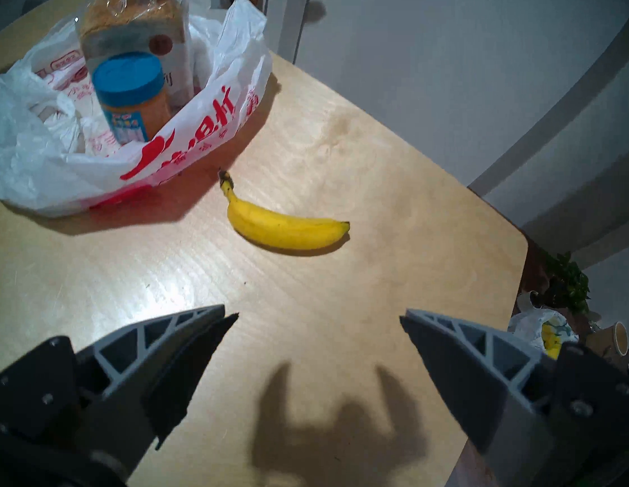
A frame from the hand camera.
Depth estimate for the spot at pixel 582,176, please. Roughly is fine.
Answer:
Its depth is about 112 centimeters.
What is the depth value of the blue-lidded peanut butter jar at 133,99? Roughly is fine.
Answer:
24 centimeters.
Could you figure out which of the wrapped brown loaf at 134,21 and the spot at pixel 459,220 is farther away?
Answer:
The spot at pixel 459,220 is further.
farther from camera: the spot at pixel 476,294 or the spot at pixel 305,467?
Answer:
The spot at pixel 476,294 is the farther one.
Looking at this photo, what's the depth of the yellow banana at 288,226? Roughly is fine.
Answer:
Roughly 27 centimeters from the viewpoint.
